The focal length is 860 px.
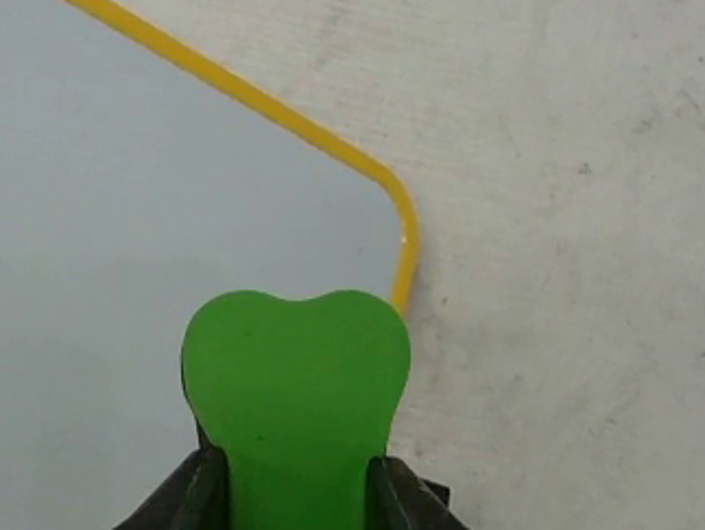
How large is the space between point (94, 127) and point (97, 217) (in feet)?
0.068

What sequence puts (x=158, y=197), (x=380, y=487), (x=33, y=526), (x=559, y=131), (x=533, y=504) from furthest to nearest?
(x=559, y=131), (x=533, y=504), (x=158, y=197), (x=33, y=526), (x=380, y=487)

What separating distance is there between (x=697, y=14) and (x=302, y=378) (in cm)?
24.3

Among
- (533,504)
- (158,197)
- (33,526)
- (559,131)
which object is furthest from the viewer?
(559,131)

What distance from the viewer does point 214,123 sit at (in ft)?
0.729

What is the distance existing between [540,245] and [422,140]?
5.3 cm

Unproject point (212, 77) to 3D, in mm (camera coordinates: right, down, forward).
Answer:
(-36, -48, 224)

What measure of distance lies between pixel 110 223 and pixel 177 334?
0.103 feet

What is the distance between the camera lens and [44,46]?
19.4cm

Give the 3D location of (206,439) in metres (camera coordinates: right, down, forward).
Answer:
(-0.024, 0.029, 0.139)

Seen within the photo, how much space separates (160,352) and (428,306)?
4.04 inches

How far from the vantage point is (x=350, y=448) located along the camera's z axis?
0.140m

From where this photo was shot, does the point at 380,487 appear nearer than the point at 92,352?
Yes

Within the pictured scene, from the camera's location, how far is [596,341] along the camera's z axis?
10.91 inches

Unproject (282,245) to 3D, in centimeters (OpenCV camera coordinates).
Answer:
(-1.9, -0.5, 23.1)

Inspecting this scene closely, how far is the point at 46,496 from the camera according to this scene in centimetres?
18.5

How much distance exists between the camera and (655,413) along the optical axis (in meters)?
0.270

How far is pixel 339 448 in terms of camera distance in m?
0.140

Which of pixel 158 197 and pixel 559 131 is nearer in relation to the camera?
pixel 158 197

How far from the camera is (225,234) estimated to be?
22.0 centimetres

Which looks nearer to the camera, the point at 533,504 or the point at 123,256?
the point at 123,256

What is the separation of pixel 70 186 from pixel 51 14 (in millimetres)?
39

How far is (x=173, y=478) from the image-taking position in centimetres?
12.3
